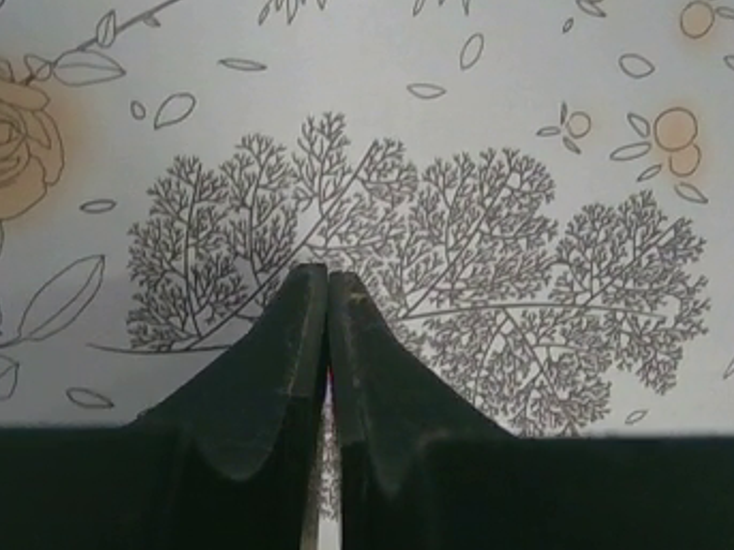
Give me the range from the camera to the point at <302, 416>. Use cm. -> 8.7 cm
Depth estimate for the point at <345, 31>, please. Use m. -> 0.156 m
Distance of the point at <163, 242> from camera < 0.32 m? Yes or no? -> Yes
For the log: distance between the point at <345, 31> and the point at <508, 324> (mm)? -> 72 mm
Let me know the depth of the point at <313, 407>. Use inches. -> 3.4 in
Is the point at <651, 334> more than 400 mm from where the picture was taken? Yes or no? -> No
